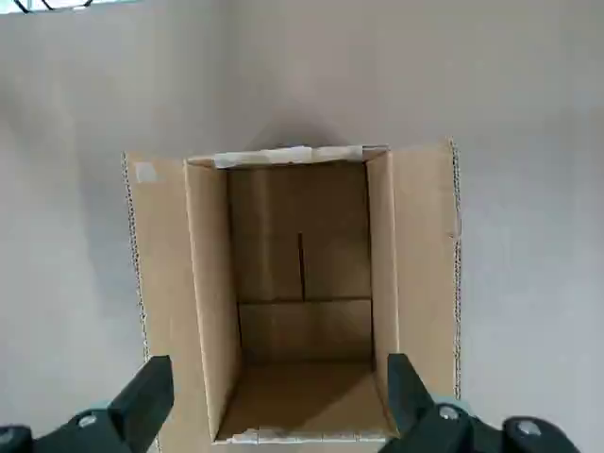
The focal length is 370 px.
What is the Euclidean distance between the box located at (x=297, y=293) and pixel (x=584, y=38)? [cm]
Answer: around 59.8 cm
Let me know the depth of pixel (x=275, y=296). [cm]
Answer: around 62.3 cm
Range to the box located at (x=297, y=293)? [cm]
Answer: around 62.1 cm
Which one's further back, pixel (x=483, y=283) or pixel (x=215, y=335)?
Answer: pixel (x=483, y=283)
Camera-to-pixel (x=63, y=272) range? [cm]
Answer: around 63.0 cm
